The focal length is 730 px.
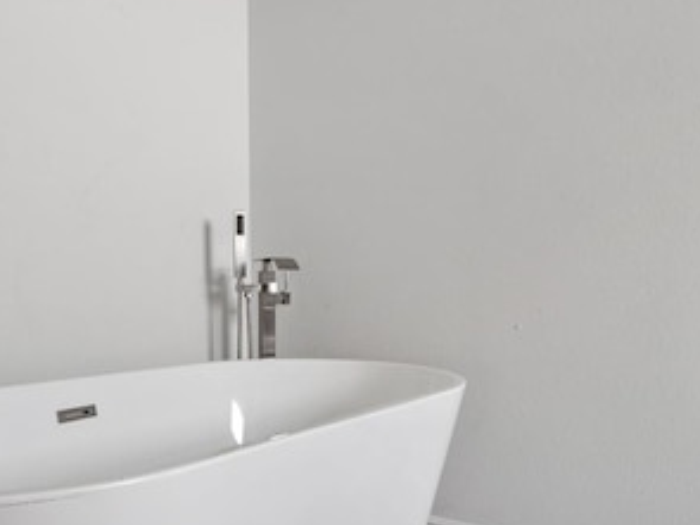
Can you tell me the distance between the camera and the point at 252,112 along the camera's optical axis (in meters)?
2.14

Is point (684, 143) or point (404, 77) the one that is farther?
point (404, 77)

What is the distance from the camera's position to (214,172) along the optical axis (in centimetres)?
200

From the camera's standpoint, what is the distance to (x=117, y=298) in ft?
5.55

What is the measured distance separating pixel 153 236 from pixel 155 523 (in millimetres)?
1174

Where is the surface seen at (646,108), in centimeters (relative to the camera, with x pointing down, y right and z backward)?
(-31, 58, -160)

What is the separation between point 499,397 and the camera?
1747mm

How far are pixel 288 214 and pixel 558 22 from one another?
82 cm

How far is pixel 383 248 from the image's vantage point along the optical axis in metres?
1.90

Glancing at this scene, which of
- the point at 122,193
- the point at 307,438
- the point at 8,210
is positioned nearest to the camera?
the point at 307,438

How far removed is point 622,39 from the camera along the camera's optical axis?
163 centimetres

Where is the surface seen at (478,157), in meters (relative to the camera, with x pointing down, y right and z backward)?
(-0.24, 0.28, -1.78)

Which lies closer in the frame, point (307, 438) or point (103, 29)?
point (307, 438)

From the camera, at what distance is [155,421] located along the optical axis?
149cm

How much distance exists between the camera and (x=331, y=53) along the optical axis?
1996 mm

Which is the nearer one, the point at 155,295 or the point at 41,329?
the point at 41,329

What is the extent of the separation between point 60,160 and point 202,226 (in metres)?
0.49

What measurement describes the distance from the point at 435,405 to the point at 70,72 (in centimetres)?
108

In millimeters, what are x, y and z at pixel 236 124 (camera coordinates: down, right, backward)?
(-397, -341, -2095)

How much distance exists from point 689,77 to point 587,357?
594mm

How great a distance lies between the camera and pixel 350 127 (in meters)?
1.96

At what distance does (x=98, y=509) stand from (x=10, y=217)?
0.97 metres

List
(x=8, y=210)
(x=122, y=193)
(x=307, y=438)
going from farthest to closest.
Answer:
(x=122, y=193) → (x=8, y=210) → (x=307, y=438)
